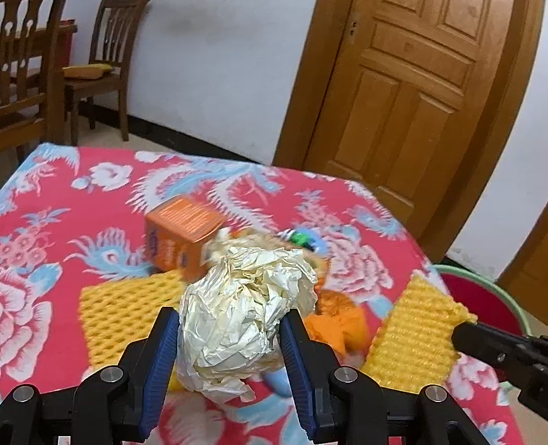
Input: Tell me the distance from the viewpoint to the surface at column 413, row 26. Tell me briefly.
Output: 1163mm.
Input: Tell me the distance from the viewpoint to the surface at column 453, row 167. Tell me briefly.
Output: 1356mm.
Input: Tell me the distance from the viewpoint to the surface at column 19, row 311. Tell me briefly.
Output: 169mm.
